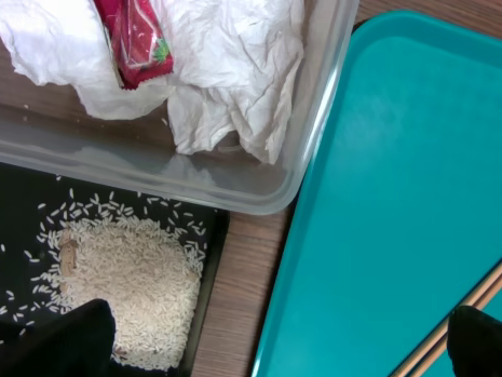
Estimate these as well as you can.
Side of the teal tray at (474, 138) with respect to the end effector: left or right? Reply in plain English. Hmm, right.
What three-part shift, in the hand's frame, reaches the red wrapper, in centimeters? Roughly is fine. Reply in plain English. 9 cm to the left, 5 cm up and 16 cm forward to reach the red wrapper.
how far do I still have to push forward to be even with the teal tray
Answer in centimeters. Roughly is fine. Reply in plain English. Approx. 21 cm.
